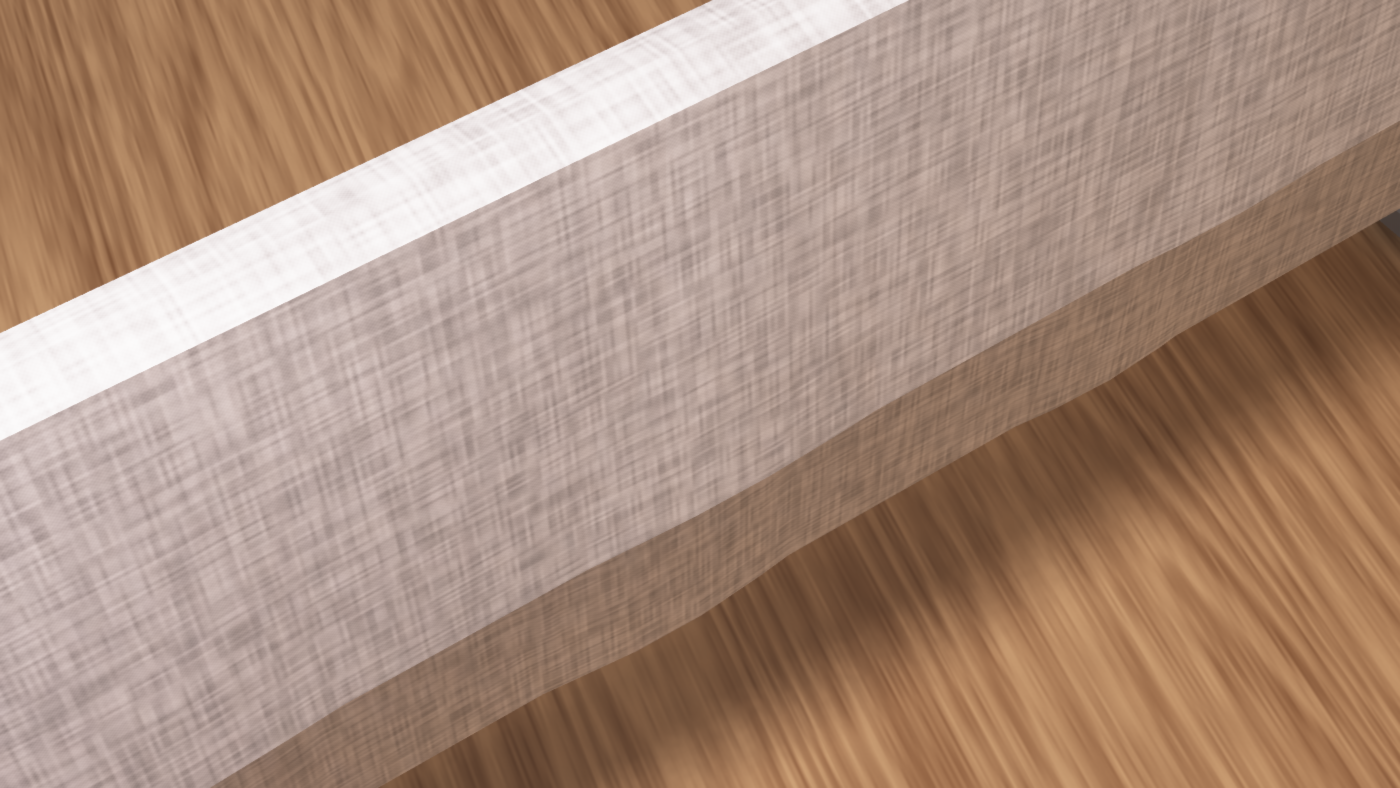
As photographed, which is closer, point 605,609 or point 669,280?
point 669,280

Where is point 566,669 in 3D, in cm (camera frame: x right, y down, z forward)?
(-2.8, 5.9, 47.5)

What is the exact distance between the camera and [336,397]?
0.330 m

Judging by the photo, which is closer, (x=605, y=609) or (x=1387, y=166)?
(x=605, y=609)

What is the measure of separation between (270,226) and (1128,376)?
35.4cm

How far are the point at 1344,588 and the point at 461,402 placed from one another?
0.311 m

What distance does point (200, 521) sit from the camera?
0.331m

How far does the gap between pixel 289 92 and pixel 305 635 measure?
366mm

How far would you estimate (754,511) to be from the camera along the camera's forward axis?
474 millimetres

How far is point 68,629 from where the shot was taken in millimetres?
329

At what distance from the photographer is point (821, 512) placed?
0.494 metres

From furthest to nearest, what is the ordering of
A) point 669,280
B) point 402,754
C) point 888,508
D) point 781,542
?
1. point 888,508
2. point 781,542
3. point 402,754
4. point 669,280

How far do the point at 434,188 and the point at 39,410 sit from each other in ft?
0.209

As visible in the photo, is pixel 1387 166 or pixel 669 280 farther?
pixel 1387 166

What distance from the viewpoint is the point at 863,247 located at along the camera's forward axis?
384mm

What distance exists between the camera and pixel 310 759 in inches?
17.34

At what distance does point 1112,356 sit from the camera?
20.49 inches

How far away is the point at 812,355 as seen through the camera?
0.396 metres

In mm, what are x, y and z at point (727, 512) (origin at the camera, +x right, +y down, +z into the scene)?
(6, 25, 466)

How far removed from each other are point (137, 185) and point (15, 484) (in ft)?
1.268

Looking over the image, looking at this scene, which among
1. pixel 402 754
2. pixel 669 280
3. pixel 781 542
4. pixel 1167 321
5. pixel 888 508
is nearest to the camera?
pixel 669 280

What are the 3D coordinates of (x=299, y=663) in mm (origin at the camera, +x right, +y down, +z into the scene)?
(-66, 44, 369)

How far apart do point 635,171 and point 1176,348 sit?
0.327 meters
